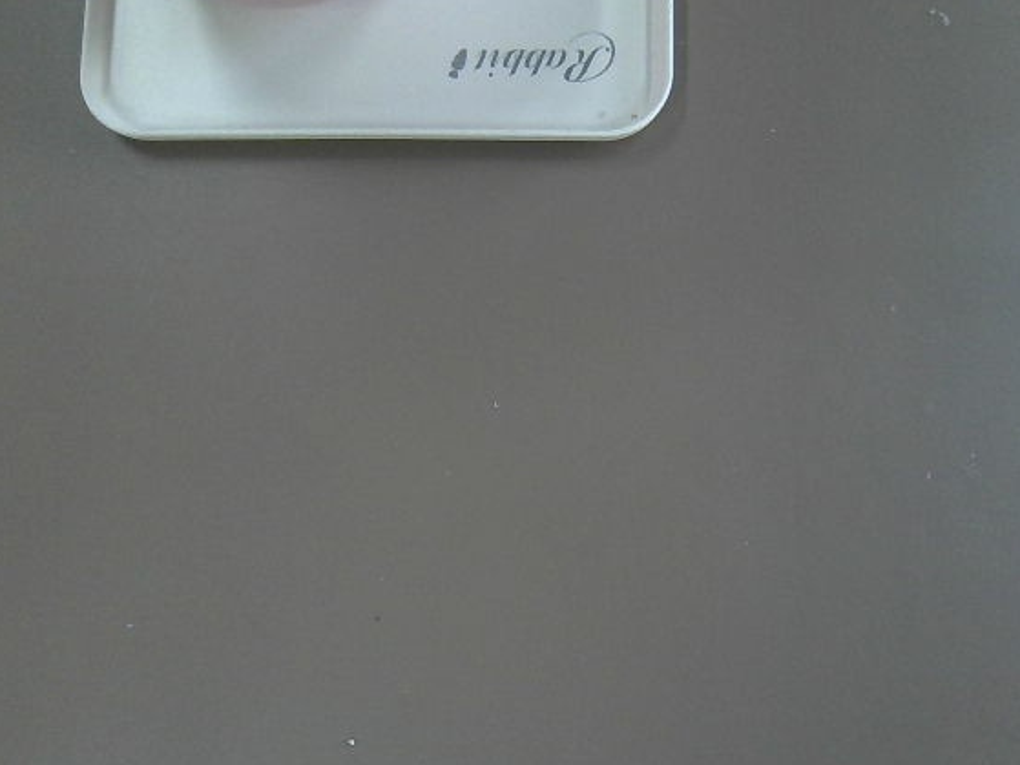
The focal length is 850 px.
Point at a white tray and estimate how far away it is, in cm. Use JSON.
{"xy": [371, 72], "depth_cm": 44.3}
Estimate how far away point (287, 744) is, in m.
0.418
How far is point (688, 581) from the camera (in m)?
0.426
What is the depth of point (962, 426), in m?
0.433
